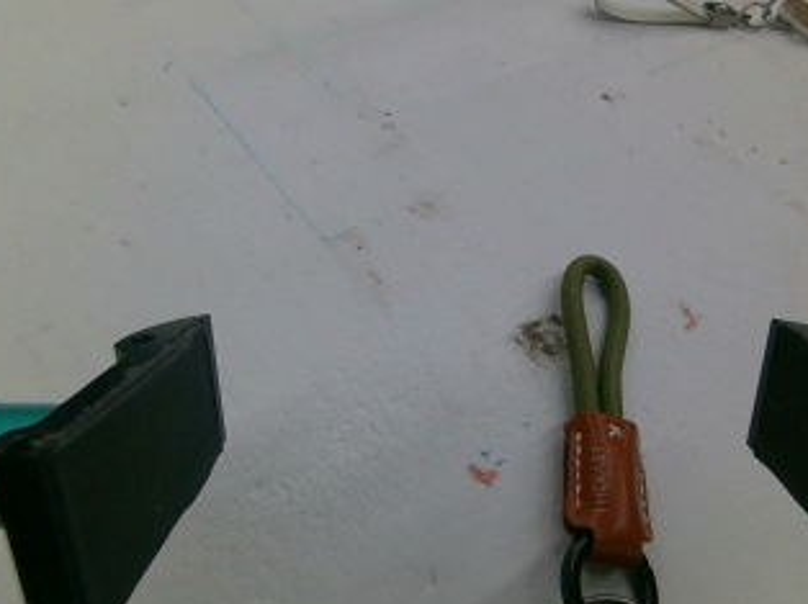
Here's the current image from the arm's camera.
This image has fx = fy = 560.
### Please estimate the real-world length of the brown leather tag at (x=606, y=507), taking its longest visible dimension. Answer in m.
around 0.039 m

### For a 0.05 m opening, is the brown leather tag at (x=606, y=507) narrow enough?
Yes

